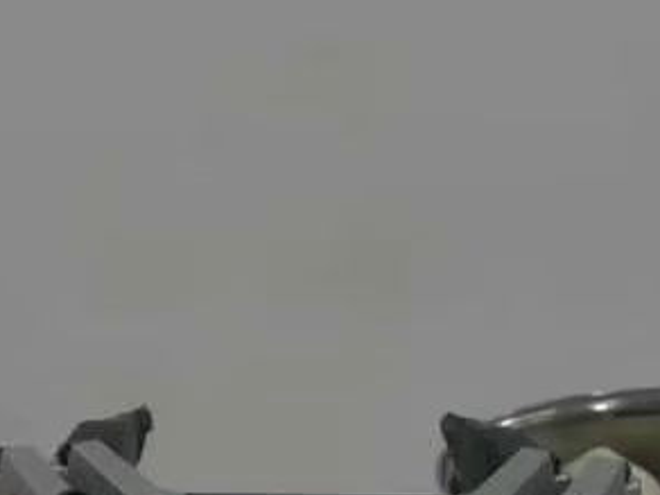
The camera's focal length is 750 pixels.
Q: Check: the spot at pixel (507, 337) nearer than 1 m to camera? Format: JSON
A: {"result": true}
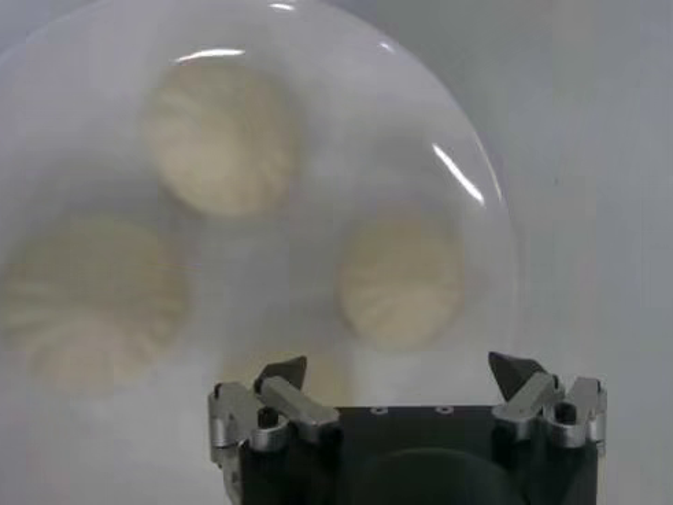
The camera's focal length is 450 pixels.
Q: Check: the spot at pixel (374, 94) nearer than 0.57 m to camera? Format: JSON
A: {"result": true}
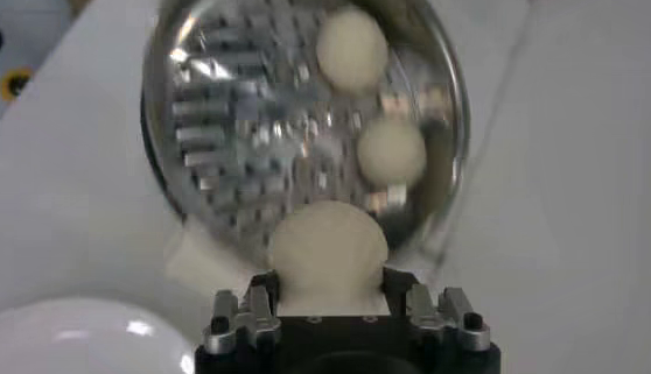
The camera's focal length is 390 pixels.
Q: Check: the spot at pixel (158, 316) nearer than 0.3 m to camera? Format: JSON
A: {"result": false}
